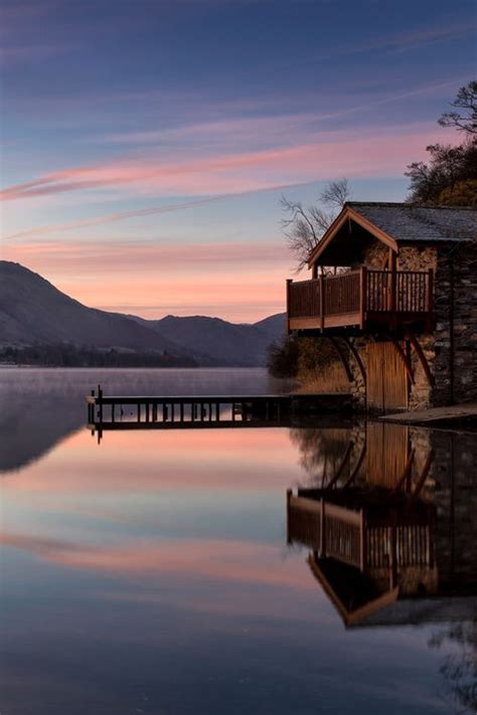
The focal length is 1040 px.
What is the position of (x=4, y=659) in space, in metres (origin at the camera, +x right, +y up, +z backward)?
(-1.78, -2.30, -7.96)

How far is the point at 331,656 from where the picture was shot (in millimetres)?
7961

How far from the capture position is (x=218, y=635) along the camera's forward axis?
28.3 ft

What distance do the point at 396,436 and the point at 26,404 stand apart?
38.6 metres

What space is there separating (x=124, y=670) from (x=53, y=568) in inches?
157

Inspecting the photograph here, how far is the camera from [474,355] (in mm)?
33500

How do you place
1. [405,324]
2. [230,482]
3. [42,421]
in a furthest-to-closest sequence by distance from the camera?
1. [42,421]
2. [405,324]
3. [230,482]

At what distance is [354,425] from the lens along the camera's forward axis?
3394 centimetres

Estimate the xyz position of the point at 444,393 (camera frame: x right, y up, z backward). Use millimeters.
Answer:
(6510, -1146, -33031)

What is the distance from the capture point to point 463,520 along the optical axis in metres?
14.4

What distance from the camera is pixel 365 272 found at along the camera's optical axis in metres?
32.5

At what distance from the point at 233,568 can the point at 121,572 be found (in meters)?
1.22

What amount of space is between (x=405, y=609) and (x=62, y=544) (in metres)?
5.30

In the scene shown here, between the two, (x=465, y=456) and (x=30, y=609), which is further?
(x=465, y=456)

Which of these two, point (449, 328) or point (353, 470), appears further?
point (449, 328)

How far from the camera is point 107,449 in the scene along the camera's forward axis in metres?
28.9

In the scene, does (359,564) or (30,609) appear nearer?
(30,609)

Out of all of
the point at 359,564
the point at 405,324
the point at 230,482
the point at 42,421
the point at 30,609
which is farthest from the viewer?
the point at 42,421

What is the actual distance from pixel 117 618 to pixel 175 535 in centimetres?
449

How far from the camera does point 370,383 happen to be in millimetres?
38875

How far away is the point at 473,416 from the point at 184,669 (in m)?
23.8

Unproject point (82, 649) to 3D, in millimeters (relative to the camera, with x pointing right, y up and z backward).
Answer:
(-1233, -2299, -8227)

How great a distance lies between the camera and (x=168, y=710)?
22.4 feet
